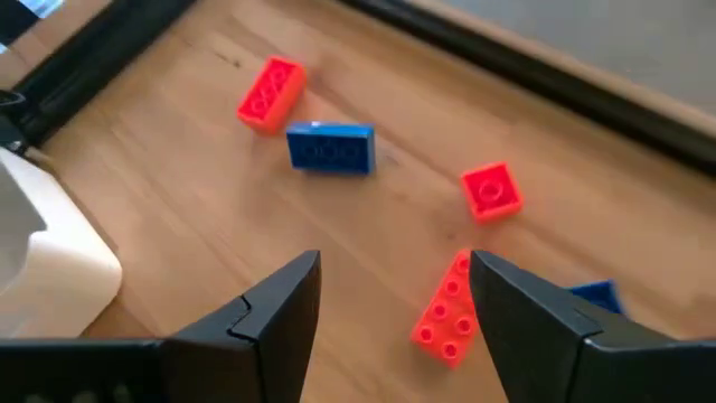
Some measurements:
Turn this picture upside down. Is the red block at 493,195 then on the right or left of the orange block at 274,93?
left
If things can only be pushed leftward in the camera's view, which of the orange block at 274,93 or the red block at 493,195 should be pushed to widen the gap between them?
the orange block
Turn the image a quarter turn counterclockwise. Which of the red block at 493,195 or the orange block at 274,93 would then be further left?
the orange block
